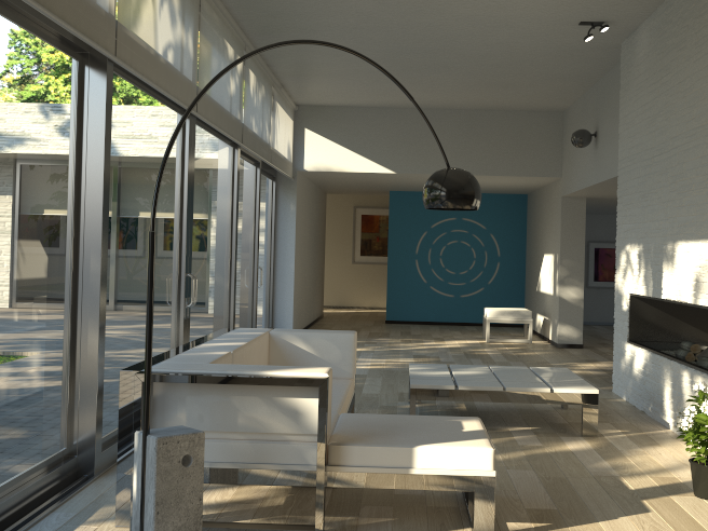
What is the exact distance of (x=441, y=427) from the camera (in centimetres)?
432

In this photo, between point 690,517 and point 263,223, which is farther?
point 263,223

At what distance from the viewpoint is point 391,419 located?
452cm

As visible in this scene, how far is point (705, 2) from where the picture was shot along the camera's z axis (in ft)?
19.4

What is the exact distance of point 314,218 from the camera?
1500 cm

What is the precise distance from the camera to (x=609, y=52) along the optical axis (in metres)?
8.64

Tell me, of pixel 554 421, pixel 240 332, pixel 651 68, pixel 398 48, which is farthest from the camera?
pixel 398 48

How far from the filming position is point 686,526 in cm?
414

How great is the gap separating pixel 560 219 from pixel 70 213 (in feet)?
28.2

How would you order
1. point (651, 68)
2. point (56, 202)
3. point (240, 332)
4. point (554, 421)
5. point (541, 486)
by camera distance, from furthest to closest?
point (651, 68) > point (554, 421) > point (240, 332) > point (541, 486) > point (56, 202)

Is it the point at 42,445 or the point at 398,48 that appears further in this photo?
the point at 398,48

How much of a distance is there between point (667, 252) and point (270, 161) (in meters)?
4.94

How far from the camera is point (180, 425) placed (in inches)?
144

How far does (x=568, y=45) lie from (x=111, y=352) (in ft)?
17.0

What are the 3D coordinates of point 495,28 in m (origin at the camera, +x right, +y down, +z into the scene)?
(1.18, -1.97, 7.89)

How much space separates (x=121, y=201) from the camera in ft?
17.2

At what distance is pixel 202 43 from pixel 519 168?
20.9 feet

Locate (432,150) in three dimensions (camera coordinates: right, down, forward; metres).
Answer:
(1.01, -1.49, 12.33)

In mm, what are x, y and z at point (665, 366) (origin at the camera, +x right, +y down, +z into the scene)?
(2178, 705, 6636)

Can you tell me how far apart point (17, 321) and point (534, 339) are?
33.5 feet

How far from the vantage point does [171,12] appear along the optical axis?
232 inches

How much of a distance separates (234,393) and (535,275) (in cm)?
1103

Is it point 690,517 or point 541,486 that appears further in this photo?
point 541,486
